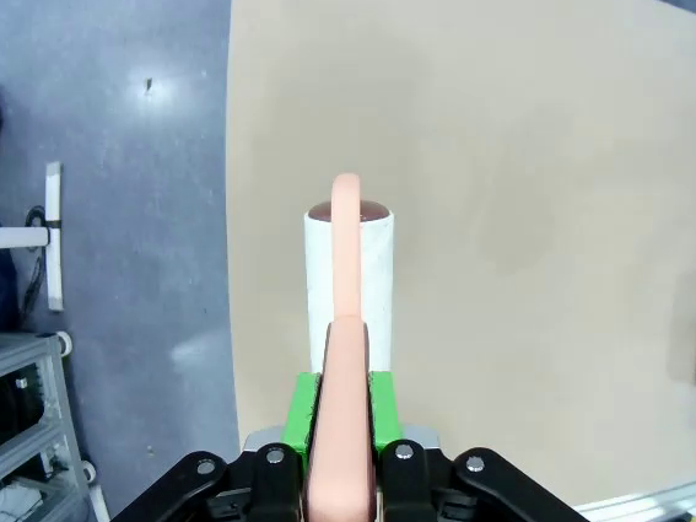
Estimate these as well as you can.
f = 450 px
**Question:** Figure out whether point x=200, y=392 or point x=408, y=129 is nearer the camera. Answer in JSON.
**Answer:** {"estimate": "point x=408, y=129"}

**Question:** What's the z-distance of point x=136, y=73 from the camera, in m? Answer in JSON.
**Answer:** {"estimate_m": 1.21}

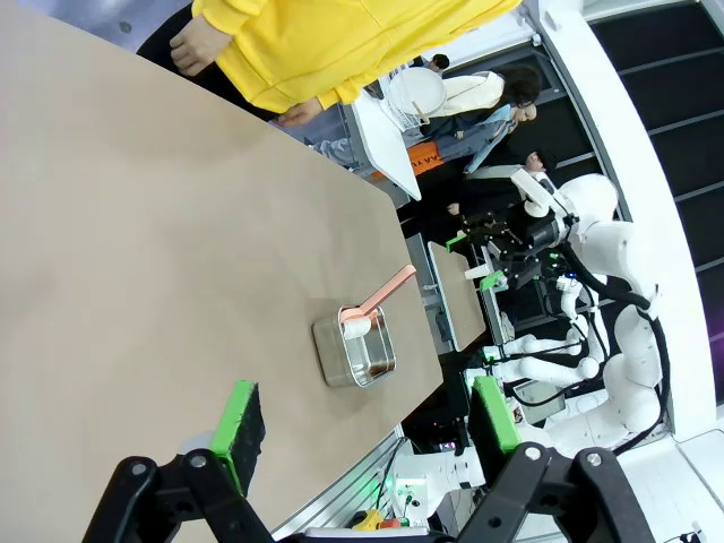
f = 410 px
**Question:** Figure out whether point x=333, y=348 or point x=669, y=183 is nearer the camera. Answer in JSON.
**Answer:** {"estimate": "point x=333, y=348"}

**Question:** What's the z-distance of point x=273, y=519 from the camera, in m? Answer in JSON.
**Answer:** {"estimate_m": 0.41}

